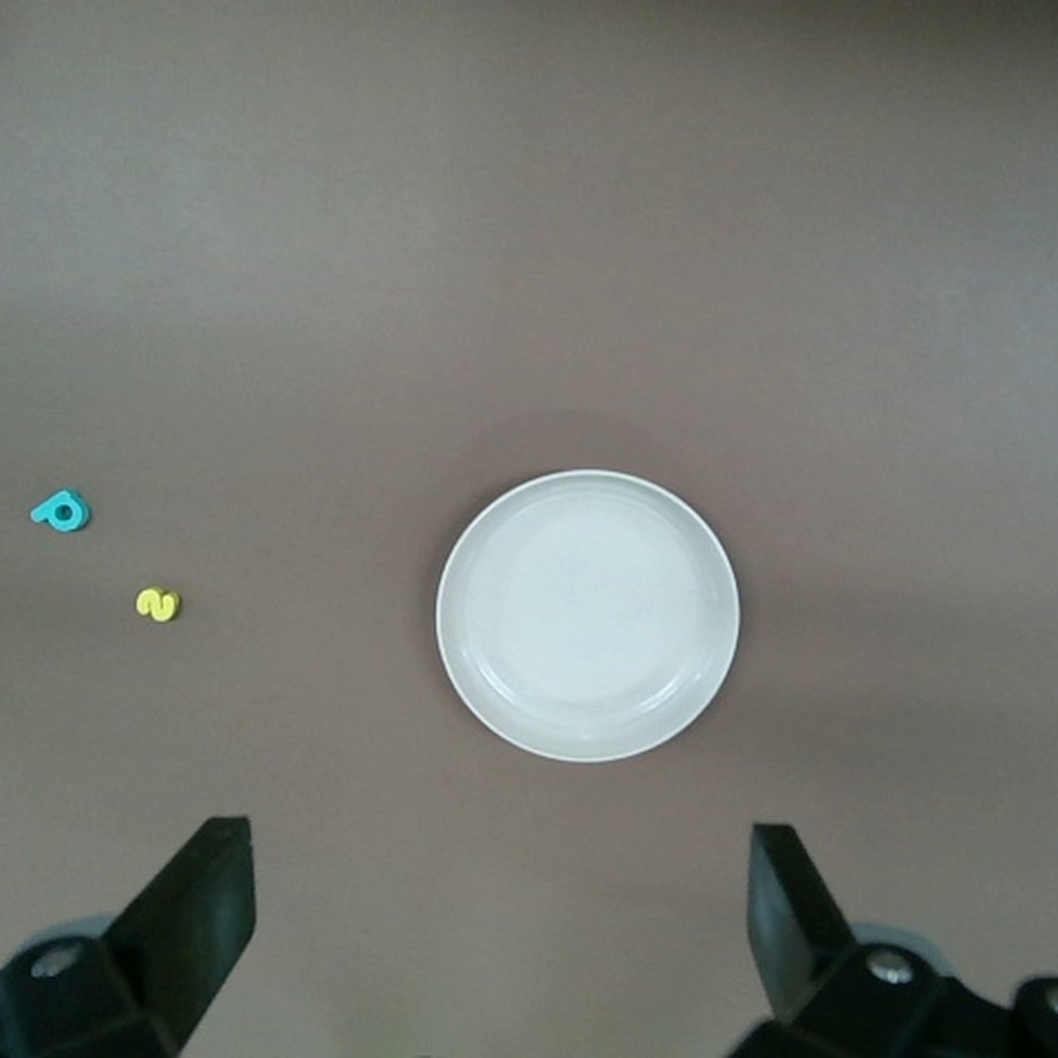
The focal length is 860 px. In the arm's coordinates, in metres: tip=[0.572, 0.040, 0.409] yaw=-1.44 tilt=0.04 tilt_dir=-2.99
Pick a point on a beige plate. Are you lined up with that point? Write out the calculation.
Beige plate: at (587, 613)
Where the gripper would land: (542, 525)
Offset right in the image ≈ 0.029 m
Offset up in the image ≈ -0.061 m
Image right, in the arm's axes = (cos(yaw), sin(yaw)) = (cos(-1.44), sin(-1.44)) = (0.130, -0.991)
Image up, in the arm's axes = (-sin(yaw), cos(yaw)) = (0.991, 0.130)
Move = offset right × image right + offset up × image up = 0.029 × (0.130, -0.991) + (-0.061) × (0.991, 0.130) = (-0.057, -0.037) m
New position = tip + move = (0.572, 0.040) + (-0.057, -0.037) = (0.515, 0.003) m
Length of the move = √((-0.057)² + (-0.037)²) = 0.068 m
Lined up (within 0.02 m)? 0.068 ≥ 0.02, so no
